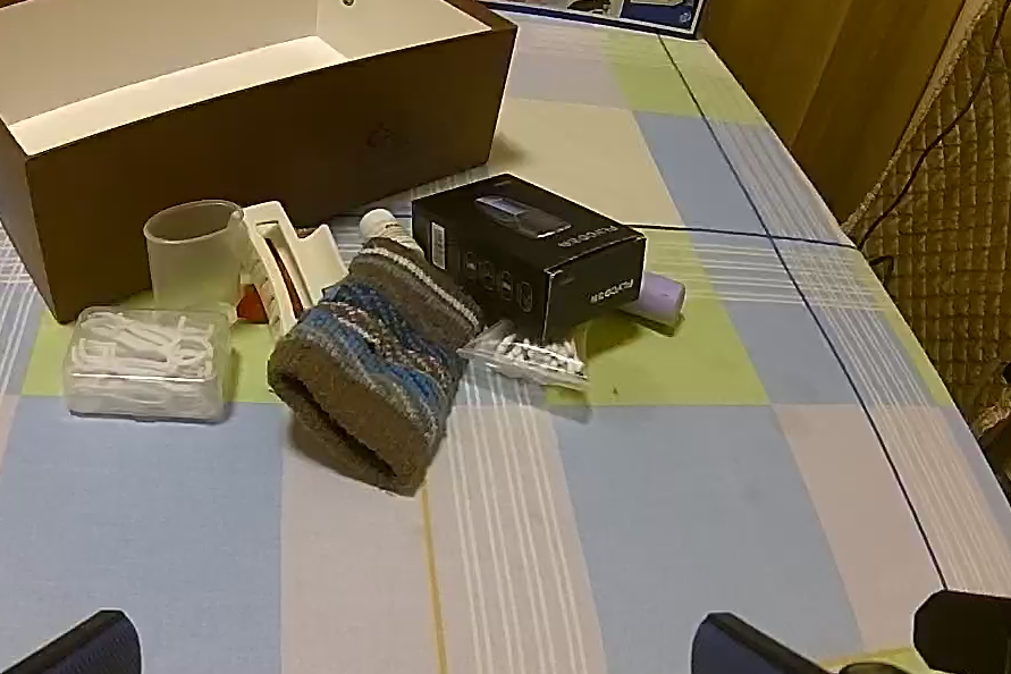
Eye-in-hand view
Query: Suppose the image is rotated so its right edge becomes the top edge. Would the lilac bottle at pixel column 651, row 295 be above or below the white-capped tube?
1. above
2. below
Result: 1.
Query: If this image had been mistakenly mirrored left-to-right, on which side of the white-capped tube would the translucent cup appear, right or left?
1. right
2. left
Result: 1.
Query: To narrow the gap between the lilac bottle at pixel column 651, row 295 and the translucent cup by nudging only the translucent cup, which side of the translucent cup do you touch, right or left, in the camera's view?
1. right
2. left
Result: 2.
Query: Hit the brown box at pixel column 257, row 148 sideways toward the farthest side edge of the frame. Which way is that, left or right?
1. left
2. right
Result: 2.
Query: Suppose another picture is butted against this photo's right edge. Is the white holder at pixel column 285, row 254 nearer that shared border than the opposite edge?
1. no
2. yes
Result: 1.
